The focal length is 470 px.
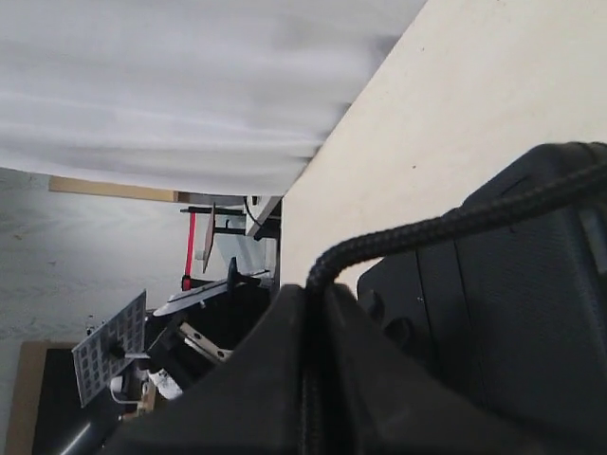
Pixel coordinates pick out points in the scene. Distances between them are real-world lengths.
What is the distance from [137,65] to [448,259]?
0.46 metres

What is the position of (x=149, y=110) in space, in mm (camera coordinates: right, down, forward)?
(-214, -138, 655)

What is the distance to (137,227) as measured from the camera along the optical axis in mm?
4678

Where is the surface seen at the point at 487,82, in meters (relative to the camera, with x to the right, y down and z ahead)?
(0.131, -0.090, 0.334)

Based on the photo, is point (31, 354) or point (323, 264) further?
point (31, 354)

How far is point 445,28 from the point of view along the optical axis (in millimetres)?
399

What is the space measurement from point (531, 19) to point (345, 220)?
0.34 meters

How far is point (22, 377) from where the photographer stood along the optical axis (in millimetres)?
4298

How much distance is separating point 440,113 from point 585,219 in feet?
0.78

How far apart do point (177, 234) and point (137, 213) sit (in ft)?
1.46

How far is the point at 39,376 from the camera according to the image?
4.33 m

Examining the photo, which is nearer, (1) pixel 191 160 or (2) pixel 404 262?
(2) pixel 404 262

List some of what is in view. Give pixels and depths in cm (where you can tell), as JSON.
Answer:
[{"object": "case", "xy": [532, 313], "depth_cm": 19.0}, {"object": "cord", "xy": [427, 227]}]

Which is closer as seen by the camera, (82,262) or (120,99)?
(120,99)

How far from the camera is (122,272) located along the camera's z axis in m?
4.60

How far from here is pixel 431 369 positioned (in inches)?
10.18

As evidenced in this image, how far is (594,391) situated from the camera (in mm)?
161

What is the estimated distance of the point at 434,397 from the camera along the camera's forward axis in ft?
0.22
